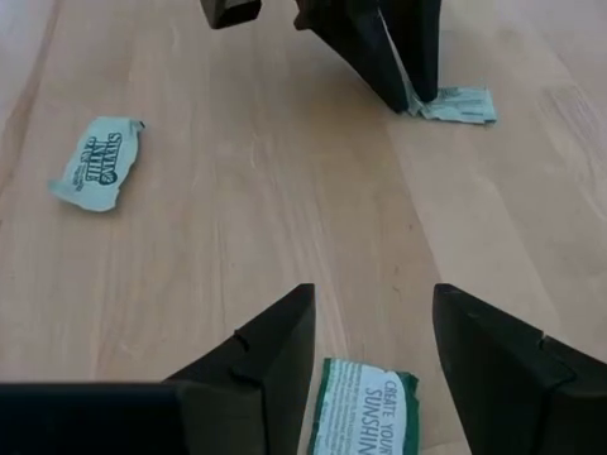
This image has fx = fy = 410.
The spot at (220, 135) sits 22.1cm from the camera.
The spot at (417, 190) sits 20.3cm from the camera.
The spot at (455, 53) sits 26.9cm from the camera.
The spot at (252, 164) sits 21.0cm from the camera.
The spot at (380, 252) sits 18.3cm from the camera.
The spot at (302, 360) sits 8.4cm from the camera.
